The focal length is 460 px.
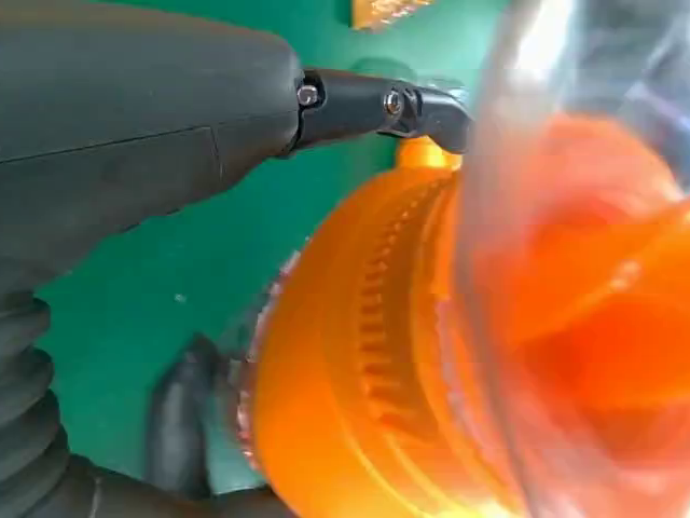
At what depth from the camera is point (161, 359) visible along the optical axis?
1.176 feet

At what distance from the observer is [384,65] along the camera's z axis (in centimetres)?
45.4

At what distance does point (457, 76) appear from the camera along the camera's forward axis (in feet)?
1.937

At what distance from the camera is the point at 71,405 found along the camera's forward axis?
1.004 feet

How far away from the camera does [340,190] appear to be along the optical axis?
478 mm
